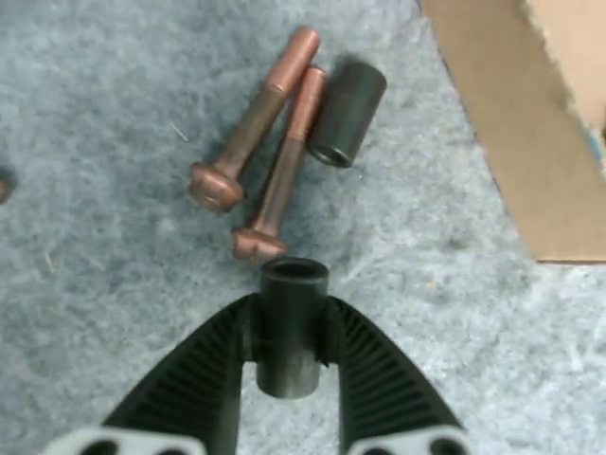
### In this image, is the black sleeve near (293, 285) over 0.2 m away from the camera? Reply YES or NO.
NO

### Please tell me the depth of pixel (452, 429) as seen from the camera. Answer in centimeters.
Close to 7.8 cm.

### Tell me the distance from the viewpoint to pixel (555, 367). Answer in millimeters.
176 mm from the camera.

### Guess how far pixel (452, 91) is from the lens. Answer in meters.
Estimated at 0.177 m.

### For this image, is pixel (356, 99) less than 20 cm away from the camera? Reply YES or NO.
YES

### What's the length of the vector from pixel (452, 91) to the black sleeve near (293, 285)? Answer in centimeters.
About 11.4 cm, straight-line.

